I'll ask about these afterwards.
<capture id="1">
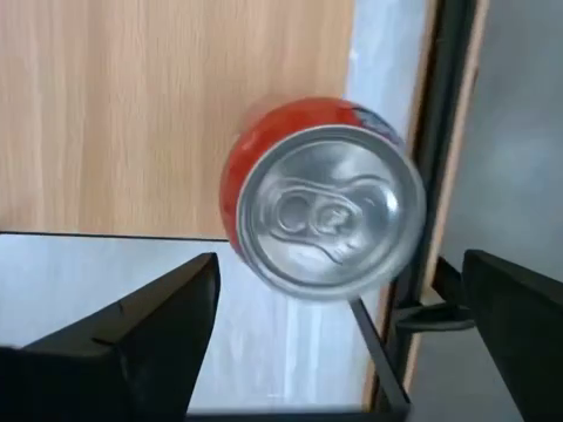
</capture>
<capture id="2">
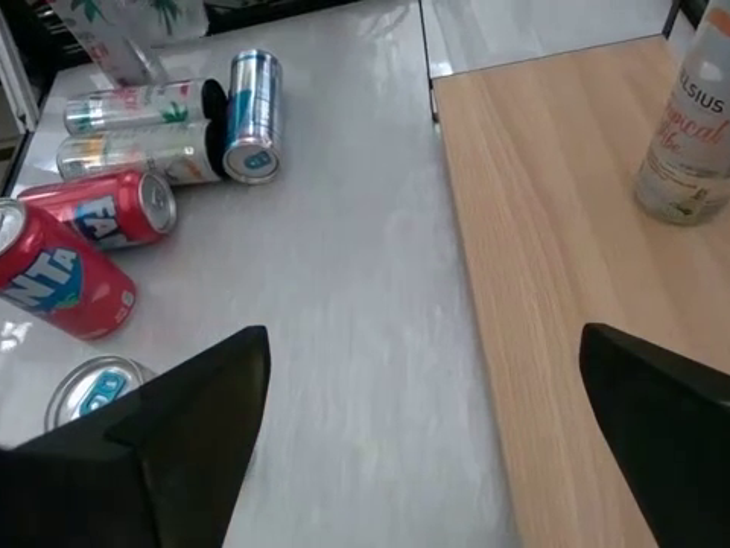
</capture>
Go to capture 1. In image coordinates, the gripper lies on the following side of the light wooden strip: right.
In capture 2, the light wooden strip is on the right.
